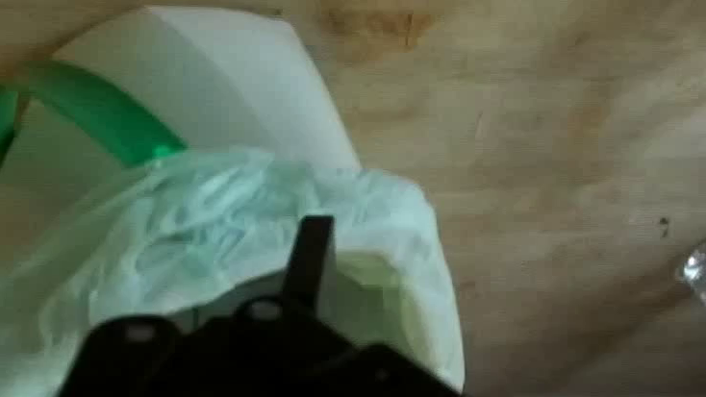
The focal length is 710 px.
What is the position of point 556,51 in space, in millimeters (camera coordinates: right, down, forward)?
(130, -94, 439)

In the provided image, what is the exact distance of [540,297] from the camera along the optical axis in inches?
24.00

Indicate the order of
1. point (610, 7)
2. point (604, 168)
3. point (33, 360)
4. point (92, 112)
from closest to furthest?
point (33, 360) < point (92, 112) < point (610, 7) < point (604, 168)

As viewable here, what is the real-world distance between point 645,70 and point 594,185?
0.331 ft

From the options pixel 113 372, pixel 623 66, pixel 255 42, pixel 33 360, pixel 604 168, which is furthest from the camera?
pixel 604 168

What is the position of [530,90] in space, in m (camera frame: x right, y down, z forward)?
(0.117, -0.071, 0.456)

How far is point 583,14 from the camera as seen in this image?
1.391ft

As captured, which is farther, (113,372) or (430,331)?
(430,331)

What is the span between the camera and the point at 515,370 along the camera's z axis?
0.682 meters

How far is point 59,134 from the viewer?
10.45 inches

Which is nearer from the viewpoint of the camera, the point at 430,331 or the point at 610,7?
the point at 430,331

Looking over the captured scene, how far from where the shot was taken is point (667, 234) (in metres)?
0.589

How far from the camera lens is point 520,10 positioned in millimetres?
413

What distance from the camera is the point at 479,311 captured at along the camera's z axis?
607 millimetres

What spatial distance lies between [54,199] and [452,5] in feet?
0.821

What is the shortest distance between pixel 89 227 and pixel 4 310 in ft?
0.100

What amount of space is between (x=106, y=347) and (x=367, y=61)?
32.8 cm

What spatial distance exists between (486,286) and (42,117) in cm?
39.6

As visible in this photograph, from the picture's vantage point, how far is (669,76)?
1.550ft

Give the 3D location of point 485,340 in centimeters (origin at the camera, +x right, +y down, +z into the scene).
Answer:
(12.0, 12.8, 63.7)

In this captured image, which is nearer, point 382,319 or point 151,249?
point 151,249

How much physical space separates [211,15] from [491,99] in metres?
0.192

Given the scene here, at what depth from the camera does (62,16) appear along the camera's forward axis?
36.0 centimetres
